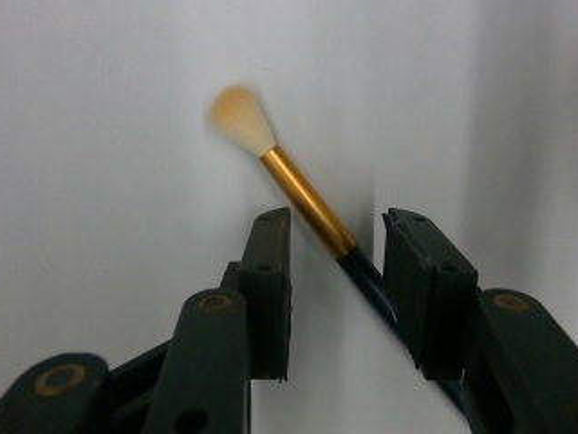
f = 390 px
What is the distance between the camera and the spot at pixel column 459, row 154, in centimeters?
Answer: That's 11.1 centimeters.
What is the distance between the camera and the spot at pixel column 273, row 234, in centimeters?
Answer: That's 8.2 centimeters.
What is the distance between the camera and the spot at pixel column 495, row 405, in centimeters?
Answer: That's 6.2 centimeters.
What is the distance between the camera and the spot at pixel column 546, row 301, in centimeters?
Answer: That's 12.4 centimeters.
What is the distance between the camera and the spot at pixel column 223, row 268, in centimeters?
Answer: That's 11.5 centimeters.
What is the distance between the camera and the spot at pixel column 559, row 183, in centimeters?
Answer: That's 11.5 centimeters.
